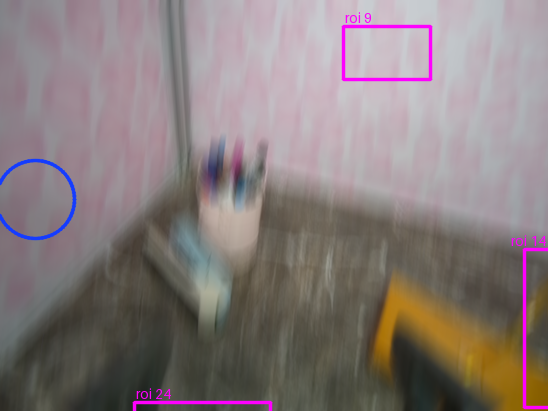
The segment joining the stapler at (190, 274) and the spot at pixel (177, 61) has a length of 39.1 centimeters.
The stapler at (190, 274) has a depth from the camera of 30.4 centimeters.
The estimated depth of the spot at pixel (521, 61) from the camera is 38.9 centimeters.
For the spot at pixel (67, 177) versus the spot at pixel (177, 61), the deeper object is the spot at pixel (177, 61).
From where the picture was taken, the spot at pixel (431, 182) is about 52.5 centimeters away.
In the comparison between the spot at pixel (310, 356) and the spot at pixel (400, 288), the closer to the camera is the spot at pixel (310, 356).
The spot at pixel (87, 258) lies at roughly 37.1 centimeters from the camera.
